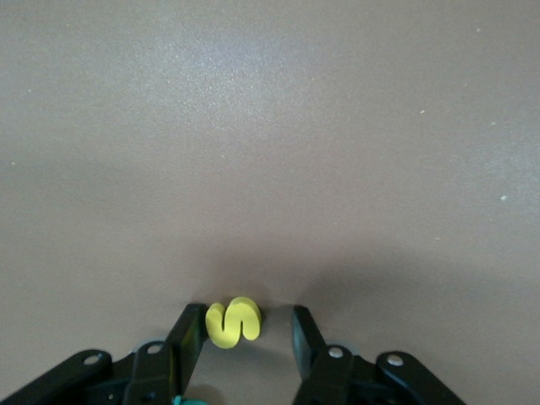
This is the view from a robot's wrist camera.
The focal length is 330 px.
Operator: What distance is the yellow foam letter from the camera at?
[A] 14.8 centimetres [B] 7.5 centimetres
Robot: A
